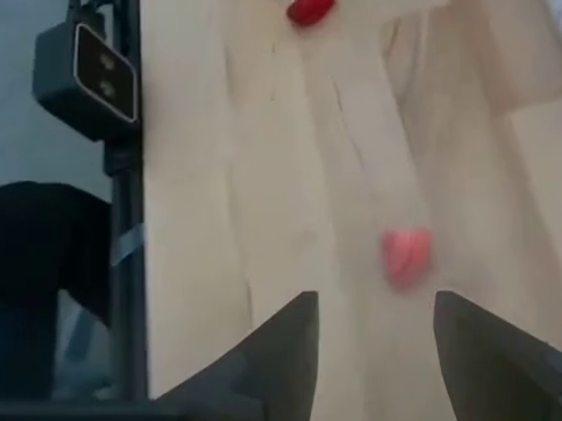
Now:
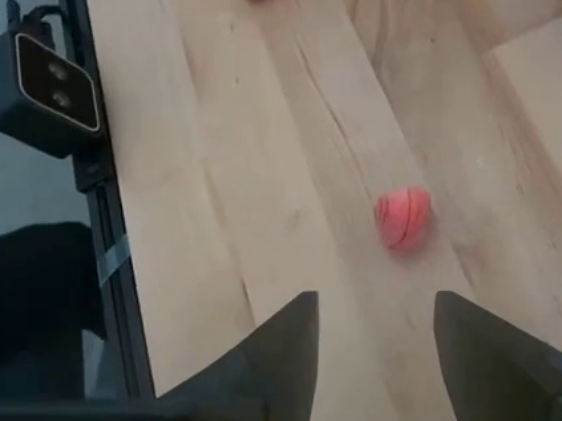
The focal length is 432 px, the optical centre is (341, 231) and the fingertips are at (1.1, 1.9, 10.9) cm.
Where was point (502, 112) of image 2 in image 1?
[508, 175]
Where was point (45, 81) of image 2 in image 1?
[96, 70]
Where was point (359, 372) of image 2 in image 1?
[349, 383]
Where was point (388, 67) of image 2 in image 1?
[411, 113]
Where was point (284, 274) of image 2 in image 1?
[289, 283]
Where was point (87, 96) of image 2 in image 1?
[128, 88]
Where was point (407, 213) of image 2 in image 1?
[409, 248]
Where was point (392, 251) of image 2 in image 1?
[392, 279]
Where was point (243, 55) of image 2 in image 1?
[280, 76]
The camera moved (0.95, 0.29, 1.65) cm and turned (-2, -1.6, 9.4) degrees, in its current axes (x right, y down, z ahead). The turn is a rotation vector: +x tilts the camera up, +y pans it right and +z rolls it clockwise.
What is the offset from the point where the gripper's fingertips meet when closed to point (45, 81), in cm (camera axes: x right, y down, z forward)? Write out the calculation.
In image 1: (96, 70)
Lens distortion: small
With the camera's turn undone = (96, 70) rotated by (2, 1.6, -9.4) degrees = (85, 97)
Parallax in x = 85 - 45 = 40 px
Pixels from centre = 85 - 341 = -256 px
Depth = (focal length * move right - pixels from centre * move ahead) / parallax = (432 * 0.95 - (-256) * 1.65) / 40 = (410.4 - (-422.4)) / 40 = 832.8 / 40 = 20.8 cm
Right of the camera: about -14.5 cm
Down from the camera: about -7.3 cm
From the fingertips = (right, down, depth) - fingertips = (-14.5, -7.3, 20.8) - (1.1, 1.9, 10.9) = (-15.6, -9.2, 9.9) cm
Is that point where the fingertips would close? no
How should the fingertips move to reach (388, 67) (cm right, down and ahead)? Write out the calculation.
In image 1: (411, 113)
Lens distortion: small
With the camera's turn undone = (411, 113) rotated by (2, 1.6, -9.4) degrees = (402, 85)
Parallax in y = 85 - 67 = 18 px
Pixels from centre = 85 - 231 = -146 px
Depth = (focal length * move down - pixels from centre * move ahead) / parallax = (432 * 0.29 - (-146) * 1.65) / 18 = (125.28 - (-240.9)) / 18 = 366.18 / 18 = 20.3 cm
Right of the camera = (x - centre x) * depth / focal length = (388 - 341) * 20.3 / 432 = 2.2 cm
Down from the camera = (y - centre y) * depth / focal length = (67 - 231) * 20.3 / 432 = -7.7 cm
From the fingertips = (right, down, depth) - fingertips = (2.2, -7.7, 20.3) - (1.1, 1.9, 10.9) = (1.1, -9.6, 9.4) cm
Is that point where the fingertips would close? no
